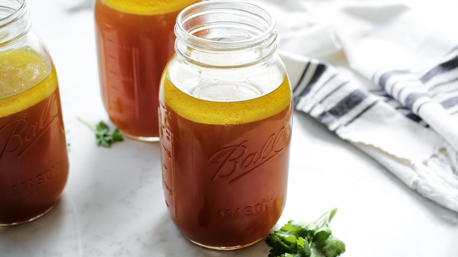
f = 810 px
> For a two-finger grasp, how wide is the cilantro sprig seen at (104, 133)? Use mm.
21
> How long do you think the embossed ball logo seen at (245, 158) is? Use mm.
57
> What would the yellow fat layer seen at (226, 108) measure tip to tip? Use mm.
85
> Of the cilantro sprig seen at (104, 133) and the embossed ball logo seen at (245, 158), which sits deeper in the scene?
cilantro sprig
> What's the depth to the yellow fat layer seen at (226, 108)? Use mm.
571
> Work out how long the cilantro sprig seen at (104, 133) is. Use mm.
46
